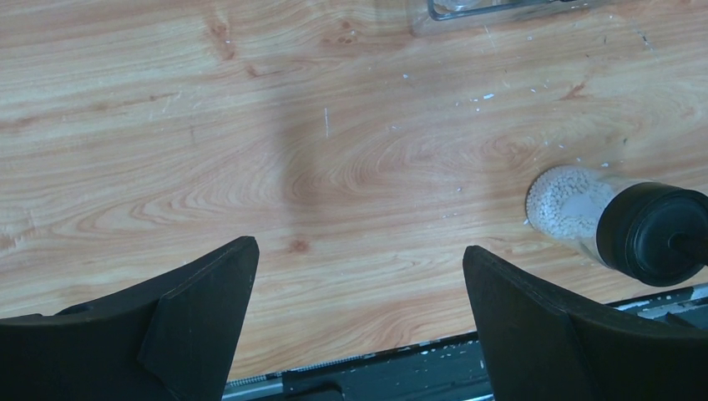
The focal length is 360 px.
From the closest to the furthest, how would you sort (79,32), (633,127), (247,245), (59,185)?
(247,245) → (79,32) → (59,185) → (633,127)

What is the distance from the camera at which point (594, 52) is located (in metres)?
0.290

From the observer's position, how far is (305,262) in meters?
0.307

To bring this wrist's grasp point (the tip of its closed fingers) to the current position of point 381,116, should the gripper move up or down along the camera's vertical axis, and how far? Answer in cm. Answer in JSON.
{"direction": "up", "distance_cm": 8.8}

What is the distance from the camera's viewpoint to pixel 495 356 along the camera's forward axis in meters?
0.112

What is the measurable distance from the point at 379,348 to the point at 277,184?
177mm

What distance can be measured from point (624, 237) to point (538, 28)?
17.4 centimetres

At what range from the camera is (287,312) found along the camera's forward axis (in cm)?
31.6

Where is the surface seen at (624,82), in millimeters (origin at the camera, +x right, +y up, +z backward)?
(221, 102, -299)

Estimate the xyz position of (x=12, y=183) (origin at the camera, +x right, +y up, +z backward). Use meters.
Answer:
(-0.263, 0.016, -0.270)

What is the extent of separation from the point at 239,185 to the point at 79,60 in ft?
0.461

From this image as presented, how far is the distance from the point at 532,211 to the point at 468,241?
59mm

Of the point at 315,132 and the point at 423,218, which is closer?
the point at 315,132

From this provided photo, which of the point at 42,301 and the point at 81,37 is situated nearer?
the point at 81,37

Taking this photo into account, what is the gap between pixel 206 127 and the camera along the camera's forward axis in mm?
275

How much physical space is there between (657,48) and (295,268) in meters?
0.353

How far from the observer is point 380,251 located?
0.311 m

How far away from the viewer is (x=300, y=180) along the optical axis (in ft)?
0.955

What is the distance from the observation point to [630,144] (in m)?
0.312

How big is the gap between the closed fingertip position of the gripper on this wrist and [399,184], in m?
0.158

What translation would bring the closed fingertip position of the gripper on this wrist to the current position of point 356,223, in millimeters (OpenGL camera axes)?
(-3, 2, -154)

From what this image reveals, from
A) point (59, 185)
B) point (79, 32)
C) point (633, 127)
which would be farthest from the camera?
point (633, 127)

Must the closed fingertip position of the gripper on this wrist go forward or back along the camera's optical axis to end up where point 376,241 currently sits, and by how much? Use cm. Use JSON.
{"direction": "forward", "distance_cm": 16.0}

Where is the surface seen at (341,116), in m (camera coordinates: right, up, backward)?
(-0.015, 0.069, -0.283)

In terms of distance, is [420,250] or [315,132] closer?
[315,132]

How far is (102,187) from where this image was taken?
27.7 centimetres

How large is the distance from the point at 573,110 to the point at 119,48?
1.171 ft
